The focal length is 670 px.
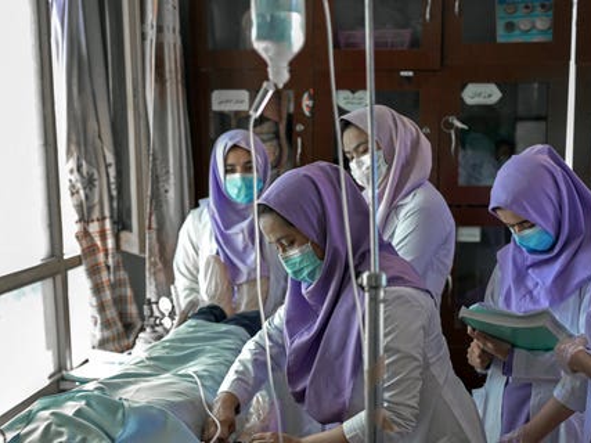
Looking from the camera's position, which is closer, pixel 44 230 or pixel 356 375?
pixel 356 375

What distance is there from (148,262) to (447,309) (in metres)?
1.42

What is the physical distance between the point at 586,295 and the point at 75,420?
1.28 m

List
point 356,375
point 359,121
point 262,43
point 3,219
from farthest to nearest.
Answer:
point 3,219 → point 359,121 → point 356,375 → point 262,43

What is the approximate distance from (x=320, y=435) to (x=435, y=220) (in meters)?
1.00

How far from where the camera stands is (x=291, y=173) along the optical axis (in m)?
1.50

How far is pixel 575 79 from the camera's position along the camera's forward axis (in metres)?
2.97

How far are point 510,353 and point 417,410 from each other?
1.68 feet

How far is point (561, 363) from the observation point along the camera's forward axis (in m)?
1.56

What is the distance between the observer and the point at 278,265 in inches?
97.5

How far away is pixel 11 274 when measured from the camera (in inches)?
102

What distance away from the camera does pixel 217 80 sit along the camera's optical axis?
3211 mm

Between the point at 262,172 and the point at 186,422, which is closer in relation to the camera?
the point at 186,422

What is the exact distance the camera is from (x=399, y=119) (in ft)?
7.87

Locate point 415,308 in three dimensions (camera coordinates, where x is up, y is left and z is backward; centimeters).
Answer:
(-17, -24, -133)

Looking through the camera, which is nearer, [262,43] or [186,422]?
[262,43]

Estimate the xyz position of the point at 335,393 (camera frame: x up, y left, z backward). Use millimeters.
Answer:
(-374, -87, -1445)

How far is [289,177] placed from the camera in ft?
4.84

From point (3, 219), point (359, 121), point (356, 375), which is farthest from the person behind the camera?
point (3, 219)

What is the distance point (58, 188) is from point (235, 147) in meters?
0.83

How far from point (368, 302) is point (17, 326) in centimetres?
233

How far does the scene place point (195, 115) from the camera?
10.7ft

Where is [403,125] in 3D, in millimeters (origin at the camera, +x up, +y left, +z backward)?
(347, -390, -2399)
